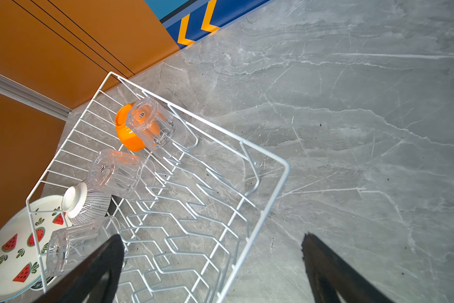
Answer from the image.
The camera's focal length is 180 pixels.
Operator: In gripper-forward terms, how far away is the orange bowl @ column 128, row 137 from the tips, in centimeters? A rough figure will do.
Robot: 29cm
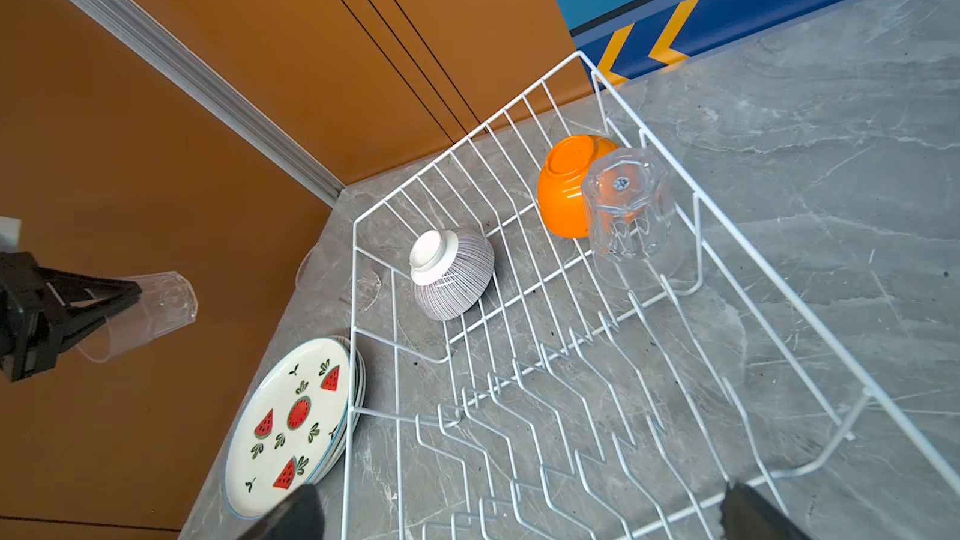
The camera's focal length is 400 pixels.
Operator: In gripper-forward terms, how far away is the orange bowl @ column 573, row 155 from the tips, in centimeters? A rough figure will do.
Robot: 36cm
